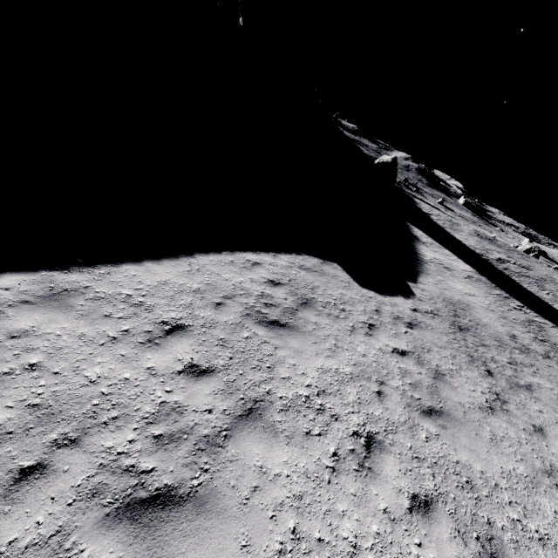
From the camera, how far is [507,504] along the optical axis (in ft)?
16.5

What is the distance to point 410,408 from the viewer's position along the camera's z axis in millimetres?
6129

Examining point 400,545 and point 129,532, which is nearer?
point 129,532

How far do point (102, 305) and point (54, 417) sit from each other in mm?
2247

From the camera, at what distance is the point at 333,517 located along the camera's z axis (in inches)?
146

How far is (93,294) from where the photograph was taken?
5461 mm

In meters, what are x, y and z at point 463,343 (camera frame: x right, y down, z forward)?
(7.00, 2.43, 10.59)

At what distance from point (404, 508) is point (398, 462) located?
73cm

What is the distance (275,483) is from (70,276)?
17.6 ft

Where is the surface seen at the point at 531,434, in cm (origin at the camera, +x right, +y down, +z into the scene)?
(651, 401, 720)

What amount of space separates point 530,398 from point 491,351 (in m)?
2.28

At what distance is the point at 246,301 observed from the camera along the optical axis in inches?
281

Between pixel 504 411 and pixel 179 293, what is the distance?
9145 mm

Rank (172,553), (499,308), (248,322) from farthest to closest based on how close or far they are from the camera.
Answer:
(499,308), (248,322), (172,553)

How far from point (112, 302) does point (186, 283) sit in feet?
5.65

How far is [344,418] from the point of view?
5168mm

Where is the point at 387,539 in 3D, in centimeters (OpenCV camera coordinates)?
(145, 347, 372)

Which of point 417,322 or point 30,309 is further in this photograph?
point 417,322

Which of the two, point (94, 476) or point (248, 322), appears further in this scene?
point (248, 322)

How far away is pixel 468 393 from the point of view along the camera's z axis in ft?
25.0

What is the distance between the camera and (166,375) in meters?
4.54

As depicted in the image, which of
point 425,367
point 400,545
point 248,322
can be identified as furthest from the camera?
point 425,367

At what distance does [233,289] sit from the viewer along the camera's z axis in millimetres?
7371
